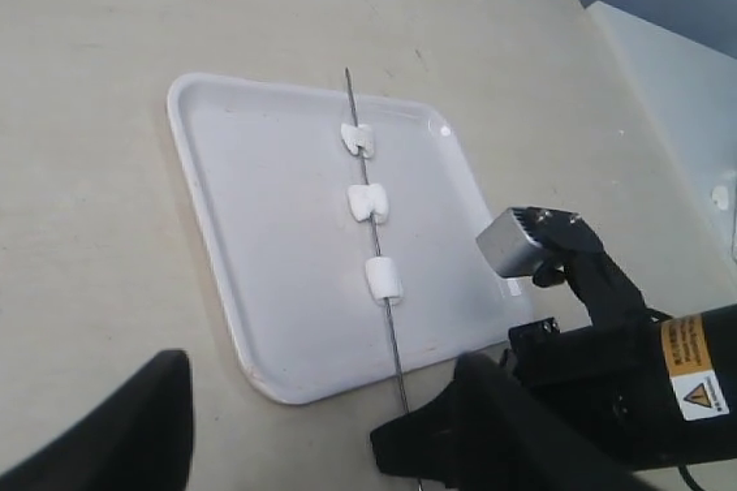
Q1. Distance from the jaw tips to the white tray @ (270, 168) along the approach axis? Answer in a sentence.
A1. The forward distance from the fingertips along the tool axis to the white tray is 27.0 centimeters.

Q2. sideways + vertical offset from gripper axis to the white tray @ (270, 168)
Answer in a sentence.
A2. To center the white tray @ (270, 168) on the tool axis, the gripper moves 3.1 centimeters left and 3.1 centimeters down.

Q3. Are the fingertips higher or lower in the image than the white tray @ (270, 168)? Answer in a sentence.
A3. In the image, the fingertips appear lower than the white tray @ (270, 168).

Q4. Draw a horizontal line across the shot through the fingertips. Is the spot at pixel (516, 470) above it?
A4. No.

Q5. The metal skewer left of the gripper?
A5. No

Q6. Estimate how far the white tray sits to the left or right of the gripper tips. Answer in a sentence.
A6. For the fingers to line up with the white tray, the hand should shift 3.1 centimeters left.

